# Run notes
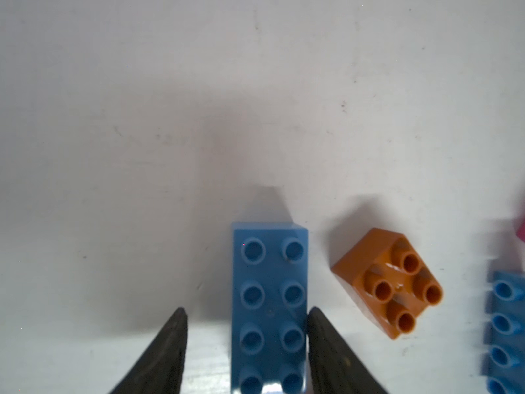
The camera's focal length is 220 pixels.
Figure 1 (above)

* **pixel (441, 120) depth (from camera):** 12.4 cm.
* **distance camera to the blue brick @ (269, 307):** 9.0 cm.
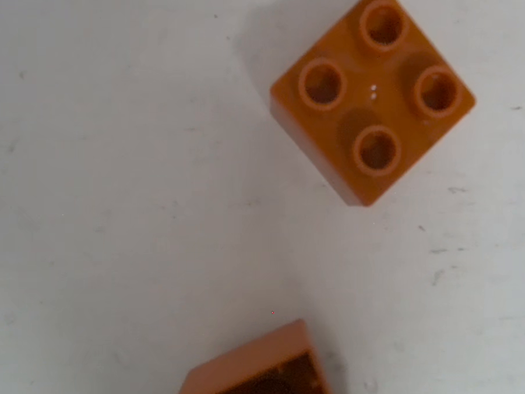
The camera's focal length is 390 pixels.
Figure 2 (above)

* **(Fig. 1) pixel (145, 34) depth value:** 9.8 cm.
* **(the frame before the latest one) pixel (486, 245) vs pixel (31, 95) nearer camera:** Pixel (31, 95).
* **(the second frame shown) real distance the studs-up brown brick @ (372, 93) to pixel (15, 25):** 9.0 cm.
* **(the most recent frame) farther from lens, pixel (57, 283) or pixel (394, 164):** Pixel (57, 283).
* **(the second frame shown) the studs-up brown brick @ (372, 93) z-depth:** 8.3 cm.
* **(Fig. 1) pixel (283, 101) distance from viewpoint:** 11.0 cm.
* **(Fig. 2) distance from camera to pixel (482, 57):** 10.0 cm.
